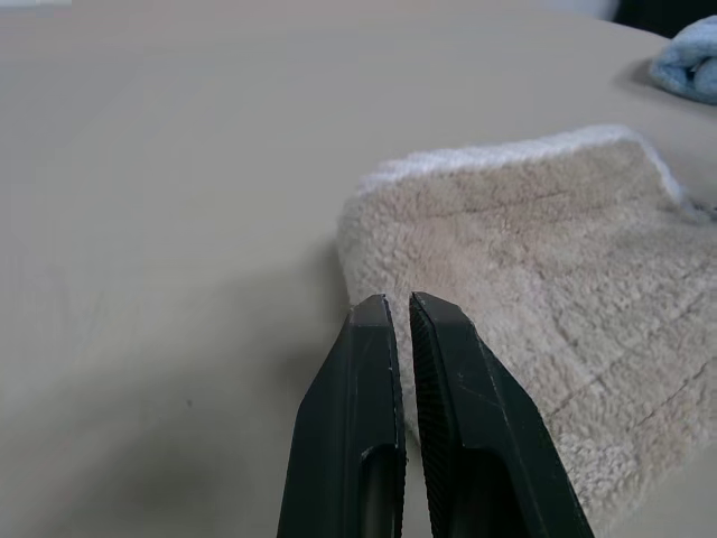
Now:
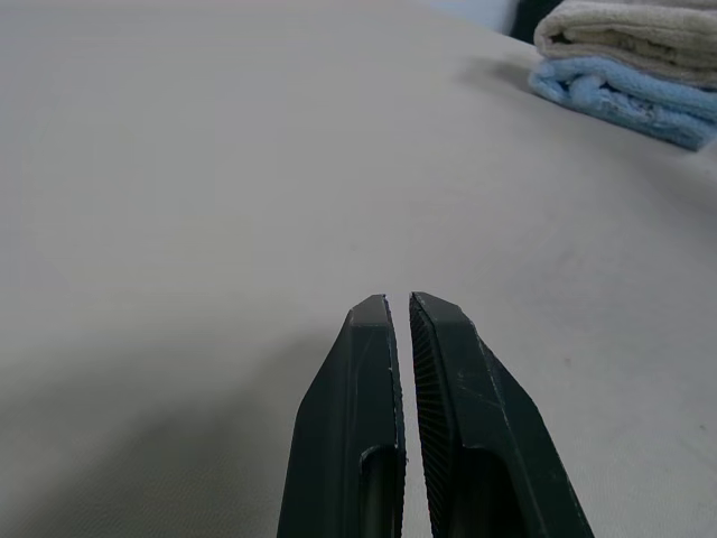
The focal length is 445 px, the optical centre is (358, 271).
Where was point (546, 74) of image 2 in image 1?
[668, 60]
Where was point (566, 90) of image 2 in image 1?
[690, 79]
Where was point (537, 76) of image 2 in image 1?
[658, 65]
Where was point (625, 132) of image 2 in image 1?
out of view
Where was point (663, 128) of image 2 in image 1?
out of view
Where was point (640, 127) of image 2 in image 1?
out of view
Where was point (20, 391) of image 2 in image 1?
[271, 330]
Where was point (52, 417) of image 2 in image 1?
[296, 348]
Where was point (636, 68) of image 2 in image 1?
out of view
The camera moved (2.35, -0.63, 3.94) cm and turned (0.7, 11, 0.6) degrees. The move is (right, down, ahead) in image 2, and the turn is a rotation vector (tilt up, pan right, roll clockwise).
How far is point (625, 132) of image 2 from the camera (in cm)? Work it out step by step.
Same point in image 1: out of view, so can't triangulate
Depth by eye ≈ 37.0 cm
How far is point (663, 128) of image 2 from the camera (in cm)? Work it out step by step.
Same point in image 1: out of view, so can't triangulate
Depth by eye ≈ 35.7 cm
